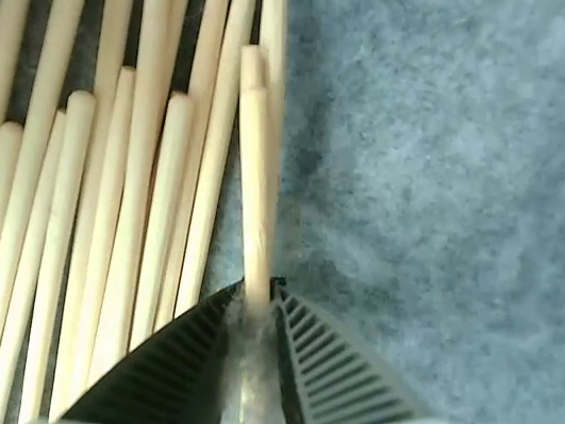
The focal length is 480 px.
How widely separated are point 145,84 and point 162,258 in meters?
0.044

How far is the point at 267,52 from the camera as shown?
101 millimetres

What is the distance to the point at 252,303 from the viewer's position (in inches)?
4.60

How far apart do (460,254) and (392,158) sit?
0.032 m

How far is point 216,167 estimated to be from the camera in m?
0.115

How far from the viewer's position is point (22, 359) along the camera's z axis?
0.479 ft

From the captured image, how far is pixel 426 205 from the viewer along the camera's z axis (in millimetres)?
119

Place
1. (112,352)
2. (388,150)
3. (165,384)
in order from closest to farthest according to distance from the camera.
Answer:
(165,384) < (388,150) < (112,352)

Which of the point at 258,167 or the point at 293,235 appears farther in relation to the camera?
the point at 293,235

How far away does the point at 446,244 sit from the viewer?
123 mm

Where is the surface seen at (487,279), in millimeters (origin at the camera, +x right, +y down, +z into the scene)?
(53, 18, 126)

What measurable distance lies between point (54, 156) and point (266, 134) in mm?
54

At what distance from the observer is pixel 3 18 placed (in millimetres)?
102

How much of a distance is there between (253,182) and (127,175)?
0.034 m

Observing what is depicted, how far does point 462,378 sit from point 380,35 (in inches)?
3.83

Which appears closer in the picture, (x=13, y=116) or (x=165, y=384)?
(x=165, y=384)

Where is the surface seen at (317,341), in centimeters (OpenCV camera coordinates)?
(0.8, 2.8, 10.4)

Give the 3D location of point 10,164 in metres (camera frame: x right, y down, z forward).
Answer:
(-0.067, -0.012, 0.116)

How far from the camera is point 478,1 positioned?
100 mm

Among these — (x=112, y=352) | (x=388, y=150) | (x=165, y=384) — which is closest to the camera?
(x=165, y=384)

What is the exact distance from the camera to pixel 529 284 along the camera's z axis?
126mm

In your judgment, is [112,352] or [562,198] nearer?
[562,198]

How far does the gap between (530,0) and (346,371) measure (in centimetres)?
8.4
